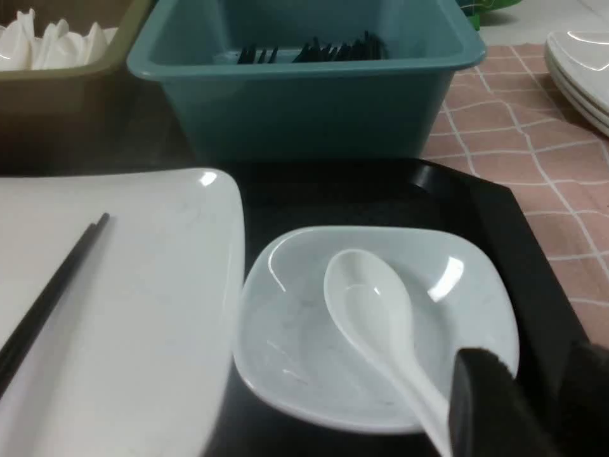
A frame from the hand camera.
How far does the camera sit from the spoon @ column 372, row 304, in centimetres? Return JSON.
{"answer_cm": 28}
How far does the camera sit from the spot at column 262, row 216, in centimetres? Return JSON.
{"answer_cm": 39}
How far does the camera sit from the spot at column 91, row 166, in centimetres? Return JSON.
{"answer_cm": 44}
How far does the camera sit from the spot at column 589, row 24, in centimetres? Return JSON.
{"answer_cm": 65}
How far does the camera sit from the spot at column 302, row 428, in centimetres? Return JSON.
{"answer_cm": 26}
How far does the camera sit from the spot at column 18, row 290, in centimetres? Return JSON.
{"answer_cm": 34}
